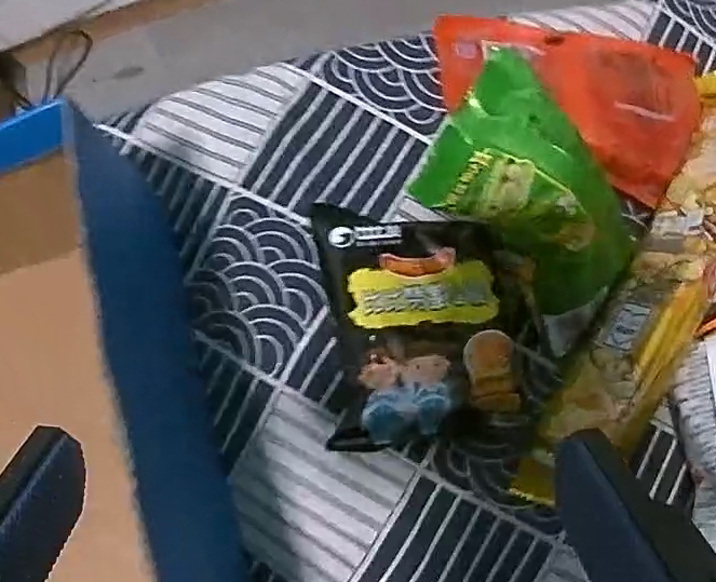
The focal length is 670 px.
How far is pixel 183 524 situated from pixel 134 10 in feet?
2.672

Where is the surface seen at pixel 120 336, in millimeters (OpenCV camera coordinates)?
(-82, 16, 218)

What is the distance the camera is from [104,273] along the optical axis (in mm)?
219

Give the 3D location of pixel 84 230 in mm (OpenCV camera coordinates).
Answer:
(-93, -20, 213)

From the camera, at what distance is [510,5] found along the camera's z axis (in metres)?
0.809

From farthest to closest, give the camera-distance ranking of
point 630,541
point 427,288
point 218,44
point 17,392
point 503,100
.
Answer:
point 218,44 → point 17,392 → point 427,288 → point 503,100 → point 630,541

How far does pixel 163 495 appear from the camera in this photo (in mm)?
208

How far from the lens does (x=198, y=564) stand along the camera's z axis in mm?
219

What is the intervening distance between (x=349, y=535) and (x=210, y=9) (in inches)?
30.78

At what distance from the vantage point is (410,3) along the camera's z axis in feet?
2.691

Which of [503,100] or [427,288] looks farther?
[427,288]

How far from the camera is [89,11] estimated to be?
0.809 metres

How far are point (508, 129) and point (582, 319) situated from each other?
0.303 ft

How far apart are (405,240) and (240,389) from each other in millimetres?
102

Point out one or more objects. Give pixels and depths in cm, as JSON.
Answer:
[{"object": "cloth", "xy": [426, 562], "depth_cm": 26.9}]

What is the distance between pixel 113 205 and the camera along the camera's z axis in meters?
0.253

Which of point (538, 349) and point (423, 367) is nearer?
point (423, 367)

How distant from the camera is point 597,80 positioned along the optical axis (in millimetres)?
314
